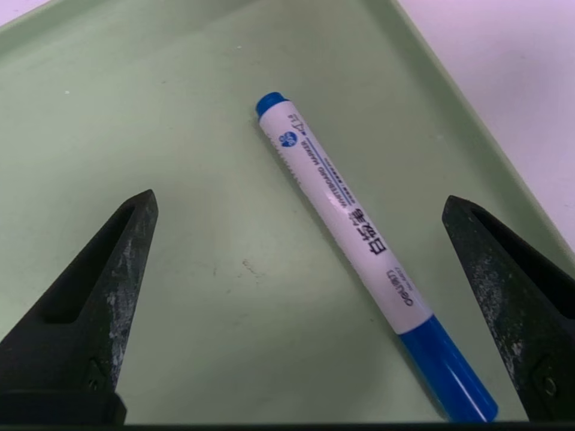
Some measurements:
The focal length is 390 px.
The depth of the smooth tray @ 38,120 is 0.18m.
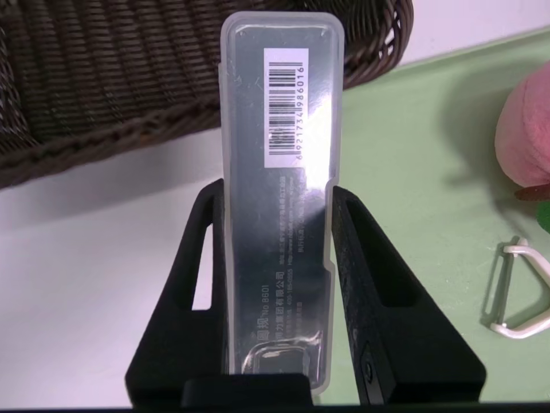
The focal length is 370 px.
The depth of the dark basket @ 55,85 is 0.28m.
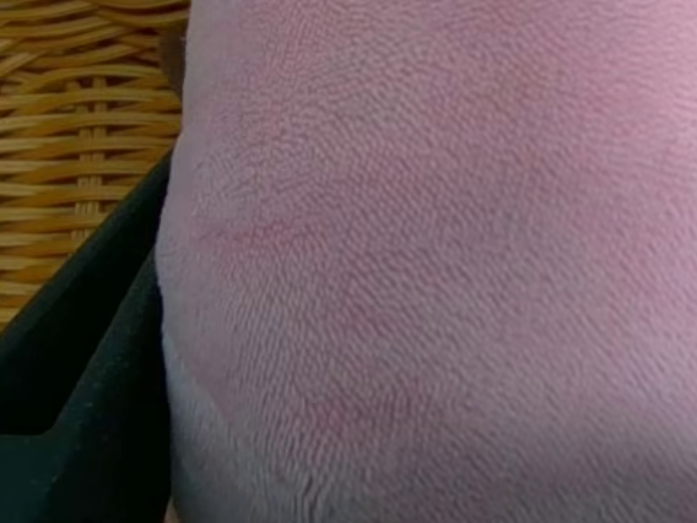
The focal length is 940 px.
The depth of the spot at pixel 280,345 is 0.07m.
